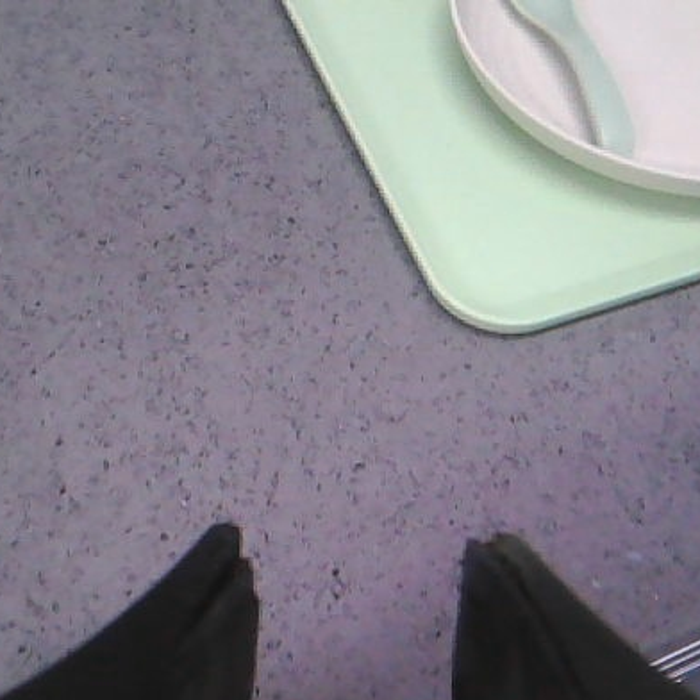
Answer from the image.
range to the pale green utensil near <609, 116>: 0.390 m
